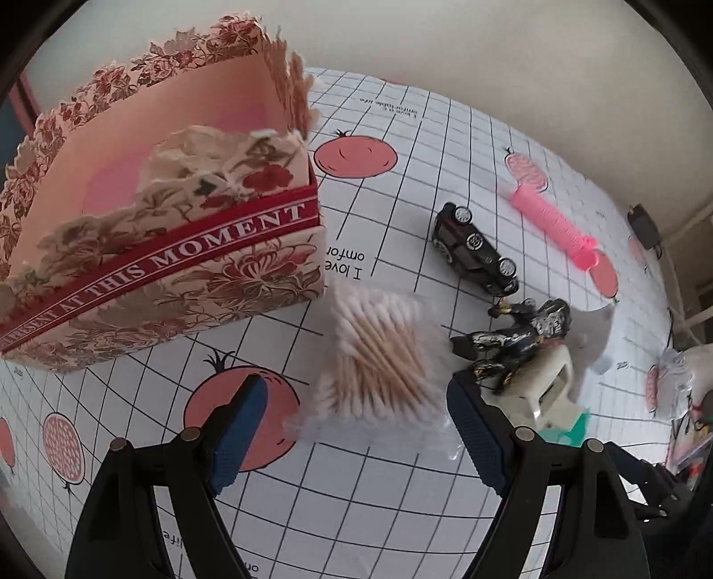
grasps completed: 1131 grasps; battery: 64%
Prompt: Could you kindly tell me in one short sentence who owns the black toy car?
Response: I'm sorry, but I can't tell who owns it from the photo.

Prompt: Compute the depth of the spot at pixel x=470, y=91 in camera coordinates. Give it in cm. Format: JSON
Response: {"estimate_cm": 27.6}

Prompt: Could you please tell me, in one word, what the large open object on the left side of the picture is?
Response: Box

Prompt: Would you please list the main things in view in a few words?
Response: Floral box, cotton swabs, black toy car, dark figurine, pink tube

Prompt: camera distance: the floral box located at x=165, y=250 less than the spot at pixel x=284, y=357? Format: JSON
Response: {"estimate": true}

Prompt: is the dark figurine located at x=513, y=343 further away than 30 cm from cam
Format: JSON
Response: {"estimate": false}

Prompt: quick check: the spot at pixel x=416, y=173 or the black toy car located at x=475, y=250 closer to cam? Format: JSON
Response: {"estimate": "black toy car located at x=475, y=250"}

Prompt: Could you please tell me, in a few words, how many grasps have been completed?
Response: 1131 grasps

